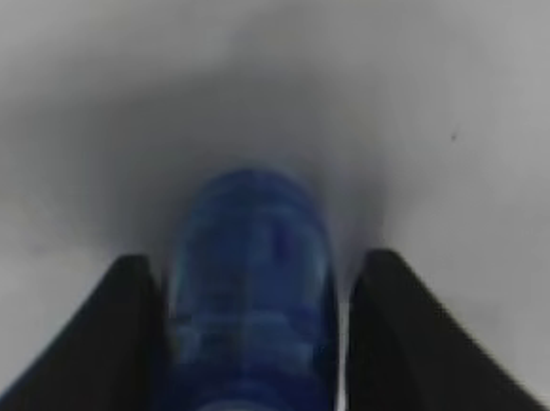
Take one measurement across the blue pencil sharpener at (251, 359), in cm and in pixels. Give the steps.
Physical size ~ 1.8 cm
Opposite edges: (167, 353), (337, 367)
Apparent size = sqrt((337 - 167)**2 + (367 - 353)**2) = 171 px
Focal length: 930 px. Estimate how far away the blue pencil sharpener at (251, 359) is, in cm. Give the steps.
Distance = focal length * physical size / apparent size = 930 * 1.8 / 171 = 9.8 cm
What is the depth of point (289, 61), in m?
0.11
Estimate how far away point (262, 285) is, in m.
0.10
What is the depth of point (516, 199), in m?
0.12
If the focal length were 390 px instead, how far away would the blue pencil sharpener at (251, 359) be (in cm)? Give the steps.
Distance = focal length * physical size / apparent size = 390 * 1.8 / 171 = 4.1 cm
